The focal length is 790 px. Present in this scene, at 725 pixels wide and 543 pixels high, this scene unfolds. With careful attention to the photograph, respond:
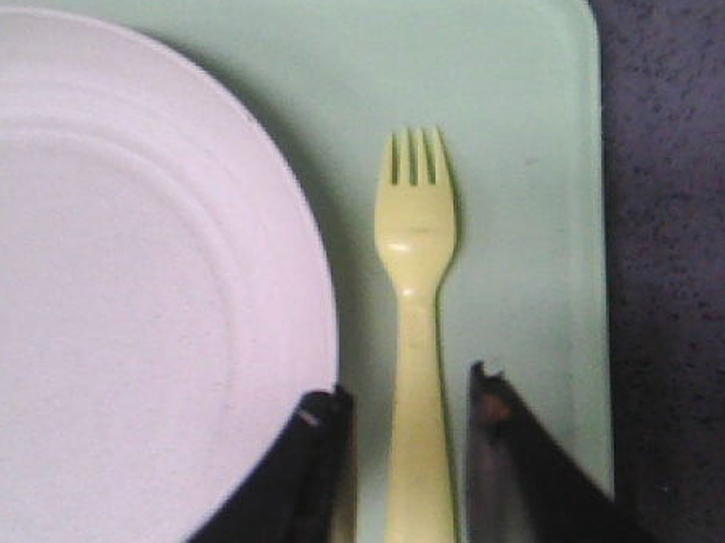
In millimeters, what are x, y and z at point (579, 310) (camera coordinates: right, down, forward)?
(67, 12, 243)

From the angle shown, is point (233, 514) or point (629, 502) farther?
point (629, 502)

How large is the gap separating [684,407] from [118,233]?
0.186 m

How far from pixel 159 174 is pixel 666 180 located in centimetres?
16.7

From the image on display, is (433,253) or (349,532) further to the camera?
(433,253)

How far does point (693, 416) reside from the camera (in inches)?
9.31

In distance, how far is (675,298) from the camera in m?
0.244

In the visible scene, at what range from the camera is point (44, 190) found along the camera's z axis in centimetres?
26.9

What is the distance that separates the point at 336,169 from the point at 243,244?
0.130 feet

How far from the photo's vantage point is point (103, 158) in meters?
0.270

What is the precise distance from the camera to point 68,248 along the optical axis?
26.4cm

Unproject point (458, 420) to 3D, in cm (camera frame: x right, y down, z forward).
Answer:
(2.9, 4.5, 24.1)

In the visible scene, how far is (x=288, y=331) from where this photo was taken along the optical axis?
243 mm

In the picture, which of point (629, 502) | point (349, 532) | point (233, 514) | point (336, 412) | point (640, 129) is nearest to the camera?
point (233, 514)

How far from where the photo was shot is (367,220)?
0.258 meters

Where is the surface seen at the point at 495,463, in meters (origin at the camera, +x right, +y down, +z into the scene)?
(0.016, 0.024, 0.099)

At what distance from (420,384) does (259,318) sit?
0.054 meters

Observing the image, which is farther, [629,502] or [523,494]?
[629,502]

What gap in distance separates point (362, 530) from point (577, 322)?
0.294 feet

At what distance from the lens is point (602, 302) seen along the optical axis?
237 mm

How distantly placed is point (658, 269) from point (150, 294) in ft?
0.530

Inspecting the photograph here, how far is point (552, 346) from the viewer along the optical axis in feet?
0.797

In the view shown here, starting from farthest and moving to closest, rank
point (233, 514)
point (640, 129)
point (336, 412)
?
point (640, 129) → point (336, 412) → point (233, 514)
